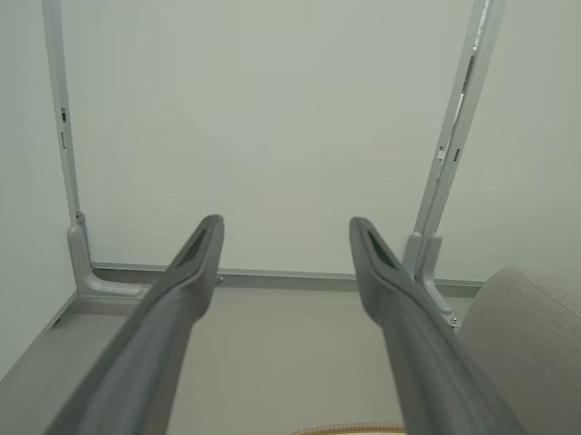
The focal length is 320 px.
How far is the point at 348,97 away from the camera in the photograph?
0.792m

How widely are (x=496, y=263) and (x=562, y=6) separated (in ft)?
2.418

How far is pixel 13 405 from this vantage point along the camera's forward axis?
1.853 ft

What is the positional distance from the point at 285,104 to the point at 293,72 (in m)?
0.076

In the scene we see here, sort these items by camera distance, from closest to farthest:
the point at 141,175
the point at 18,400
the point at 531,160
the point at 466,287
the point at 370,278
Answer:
1. the point at 370,278
2. the point at 18,400
3. the point at 141,175
4. the point at 531,160
5. the point at 466,287

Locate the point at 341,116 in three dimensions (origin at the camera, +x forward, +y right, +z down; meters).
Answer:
(0.809, 0.132, -0.259)

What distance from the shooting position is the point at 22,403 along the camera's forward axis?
1.876 feet

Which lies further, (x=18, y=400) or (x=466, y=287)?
(x=466, y=287)

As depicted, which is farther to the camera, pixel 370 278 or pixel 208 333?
pixel 208 333

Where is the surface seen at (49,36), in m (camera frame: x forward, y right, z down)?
(0.559, -0.463, -0.350)

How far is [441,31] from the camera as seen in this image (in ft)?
2.494

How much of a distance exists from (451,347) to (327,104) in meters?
0.791

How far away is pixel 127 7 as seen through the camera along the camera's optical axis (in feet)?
2.111

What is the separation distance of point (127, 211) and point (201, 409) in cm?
52.4

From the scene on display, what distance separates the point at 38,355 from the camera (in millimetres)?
671

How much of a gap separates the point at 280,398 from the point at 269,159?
56.0 cm

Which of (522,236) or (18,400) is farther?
(522,236)

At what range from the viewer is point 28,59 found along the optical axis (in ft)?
1.680

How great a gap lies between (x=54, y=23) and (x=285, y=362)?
91.1 cm

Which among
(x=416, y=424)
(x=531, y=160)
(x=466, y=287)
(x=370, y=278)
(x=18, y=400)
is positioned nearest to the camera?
(x=416, y=424)

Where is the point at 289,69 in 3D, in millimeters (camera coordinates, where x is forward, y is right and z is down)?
(744, -3, -355)

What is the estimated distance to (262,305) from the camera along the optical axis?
927 millimetres

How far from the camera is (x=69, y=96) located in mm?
696
